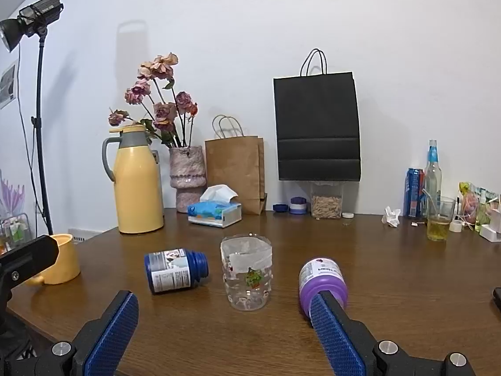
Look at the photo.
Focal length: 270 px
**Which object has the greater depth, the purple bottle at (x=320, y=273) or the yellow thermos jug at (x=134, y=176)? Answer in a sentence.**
Ranking the purple bottle at (x=320, y=273) and the yellow thermos jug at (x=134, y=176) by depth, the farther comes out as the yellow thermos jug.

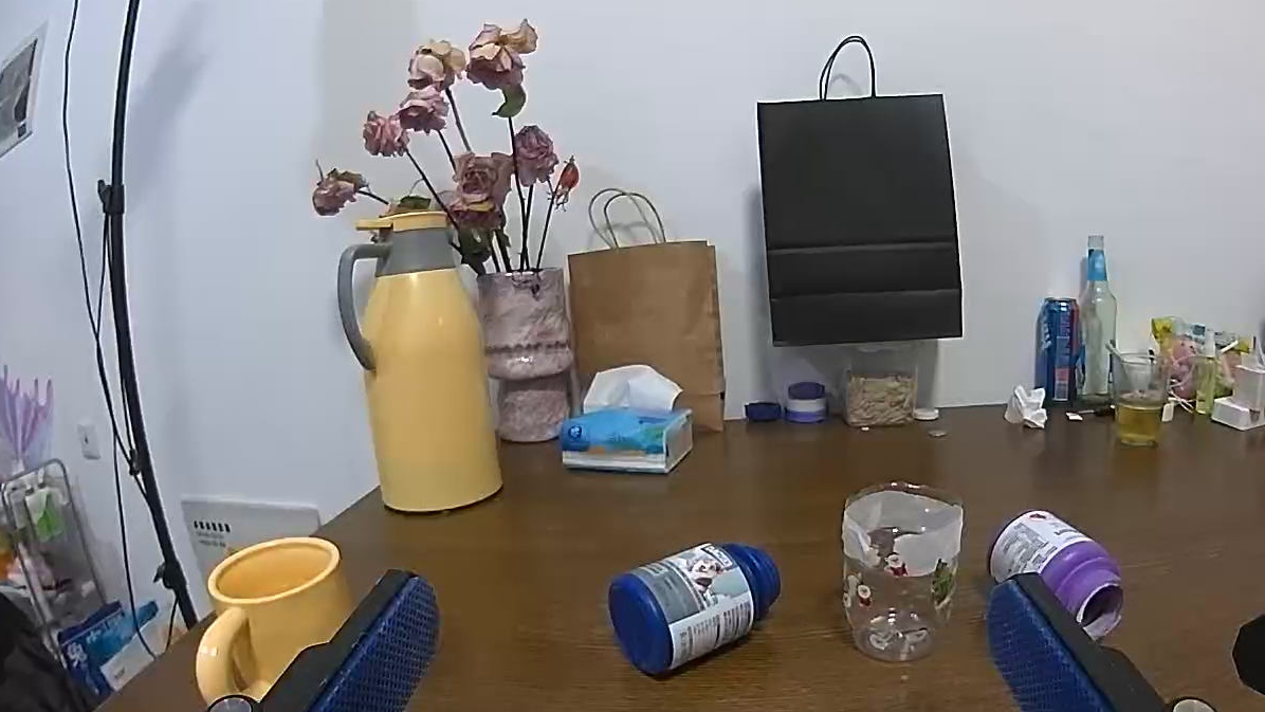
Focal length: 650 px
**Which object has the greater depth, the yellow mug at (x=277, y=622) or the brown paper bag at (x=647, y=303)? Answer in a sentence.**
Ranking the yellow mug at (x=277, y=622) and the brown paper bag at (x=647, y=303) by depth, the farther comes out as the brown paper bag.

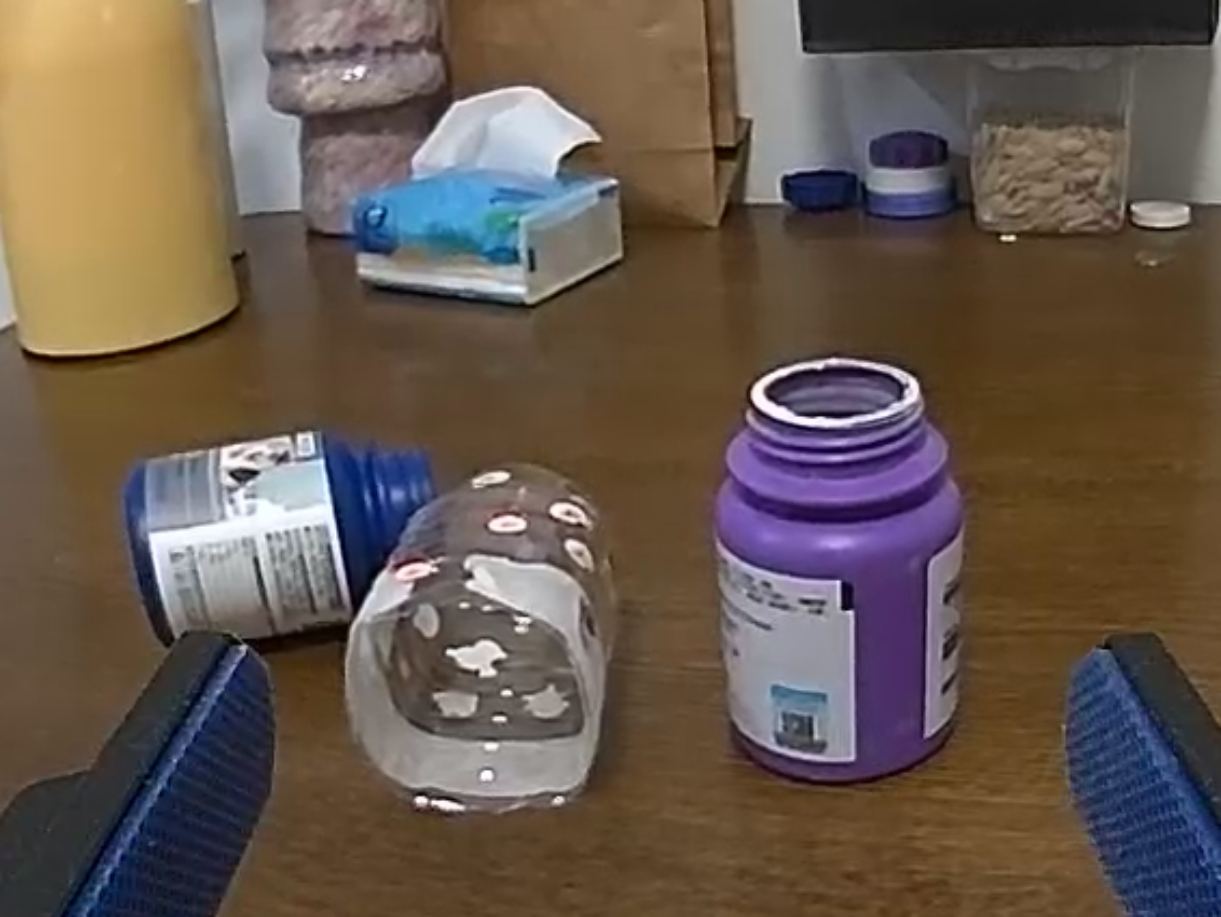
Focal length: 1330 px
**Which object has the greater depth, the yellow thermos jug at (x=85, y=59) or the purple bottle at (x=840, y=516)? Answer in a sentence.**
Ranking the yellow thermos jug at (x=85, y=59) and the purple bottle at (x=840, y=516) by depth, the farther comes out as the yellow thermos jug.

